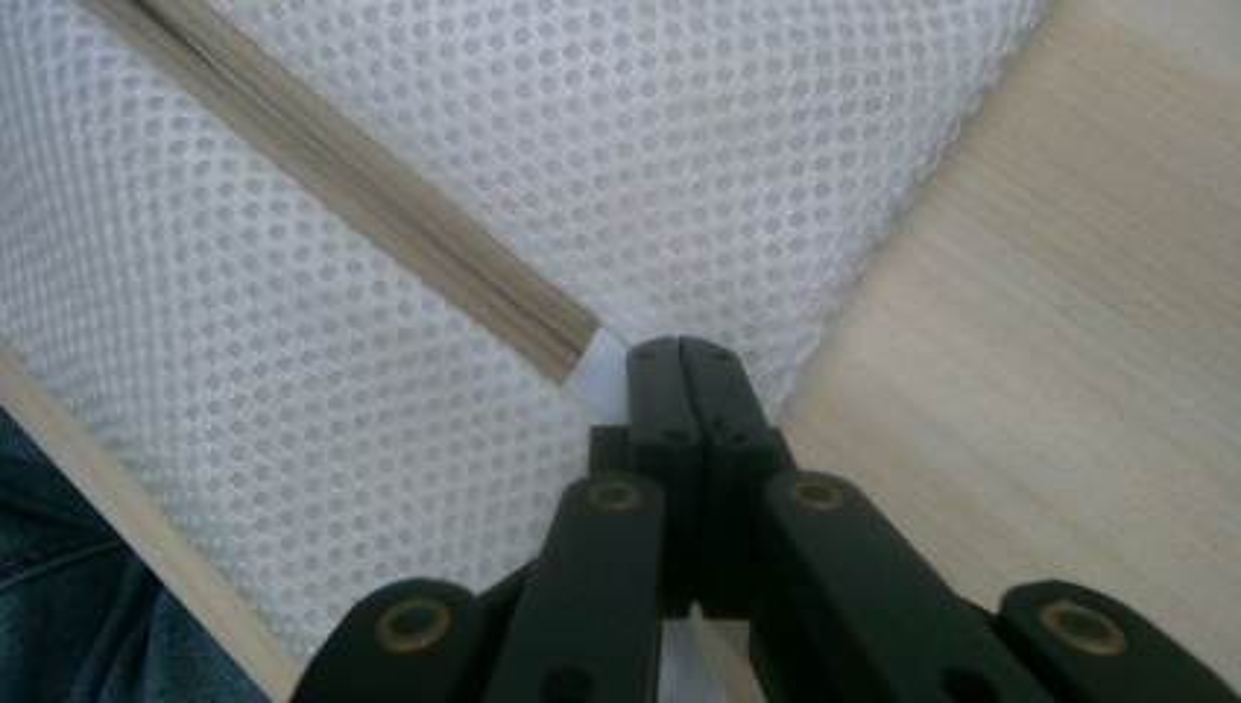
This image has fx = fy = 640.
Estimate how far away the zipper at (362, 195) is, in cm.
10.4
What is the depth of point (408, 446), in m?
0.093
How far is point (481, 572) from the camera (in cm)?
9.1
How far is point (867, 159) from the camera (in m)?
0.094
